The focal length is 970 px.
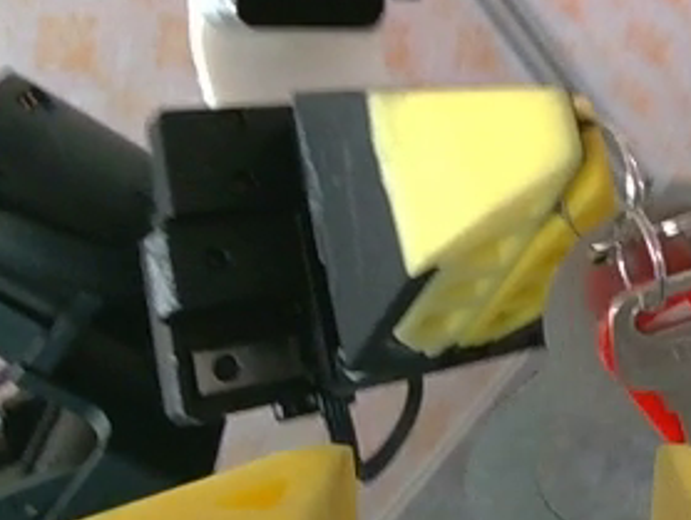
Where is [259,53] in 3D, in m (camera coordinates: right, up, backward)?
(-0.020, 0.050, -0.236)

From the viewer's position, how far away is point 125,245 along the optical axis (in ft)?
0.971

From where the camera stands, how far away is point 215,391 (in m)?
0.221

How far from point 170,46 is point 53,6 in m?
0.095

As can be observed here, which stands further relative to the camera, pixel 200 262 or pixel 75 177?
pixel 75 177

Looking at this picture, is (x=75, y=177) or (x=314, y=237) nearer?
(x=314, y=237)

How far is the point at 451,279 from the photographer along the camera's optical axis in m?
0.182

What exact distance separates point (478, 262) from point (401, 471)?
786 millimetres

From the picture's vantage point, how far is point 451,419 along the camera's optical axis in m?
0.953

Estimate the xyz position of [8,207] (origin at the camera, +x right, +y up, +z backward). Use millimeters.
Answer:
(-94, 16, -293)

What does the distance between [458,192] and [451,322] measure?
0.119 ft

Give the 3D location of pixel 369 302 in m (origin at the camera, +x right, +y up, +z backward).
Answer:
(0.005, -0.008, -0.190)

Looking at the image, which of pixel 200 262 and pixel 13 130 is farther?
pixel 13 130

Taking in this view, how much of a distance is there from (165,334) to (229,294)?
0.64 inches

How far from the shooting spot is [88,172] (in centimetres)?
29.9

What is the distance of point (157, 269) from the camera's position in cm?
22.1

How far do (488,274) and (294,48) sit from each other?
0.280 feet

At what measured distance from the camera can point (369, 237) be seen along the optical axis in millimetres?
188

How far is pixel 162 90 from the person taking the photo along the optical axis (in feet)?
2.747

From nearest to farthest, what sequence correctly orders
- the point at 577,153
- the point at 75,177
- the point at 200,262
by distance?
1. the point at 577,153
2. the point at 200,262
3. the point at 75,177

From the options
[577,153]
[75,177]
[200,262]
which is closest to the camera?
[577,153]

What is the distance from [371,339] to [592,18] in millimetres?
733

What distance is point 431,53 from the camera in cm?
91.9
